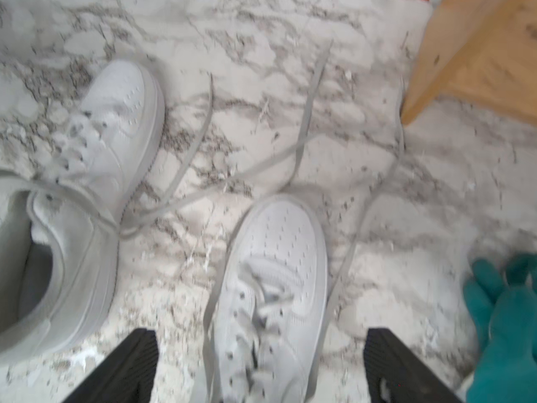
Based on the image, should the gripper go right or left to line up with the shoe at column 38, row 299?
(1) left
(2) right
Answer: 1
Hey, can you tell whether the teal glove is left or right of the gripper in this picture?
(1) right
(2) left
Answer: 1
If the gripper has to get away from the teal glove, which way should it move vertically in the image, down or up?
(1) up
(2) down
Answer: 1
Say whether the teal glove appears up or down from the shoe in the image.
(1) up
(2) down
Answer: 2
